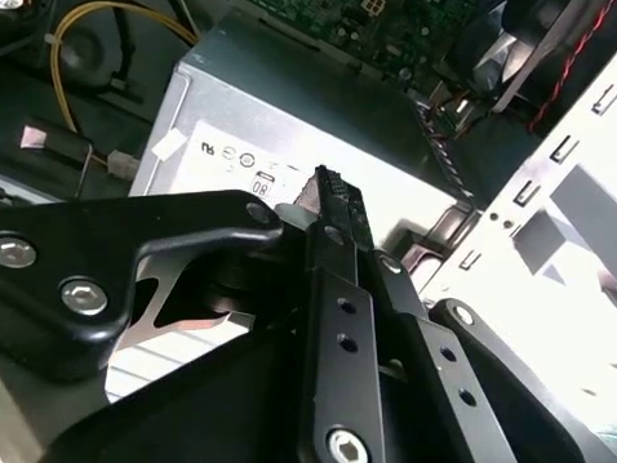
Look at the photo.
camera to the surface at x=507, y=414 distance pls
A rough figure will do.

10 centimetres

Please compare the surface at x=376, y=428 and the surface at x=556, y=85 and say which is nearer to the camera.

the surface at x=376, y=428

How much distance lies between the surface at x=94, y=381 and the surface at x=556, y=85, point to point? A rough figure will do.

19 centimetres

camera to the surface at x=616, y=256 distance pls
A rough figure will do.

30 centimetres

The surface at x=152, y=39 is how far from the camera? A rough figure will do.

34 centimetres

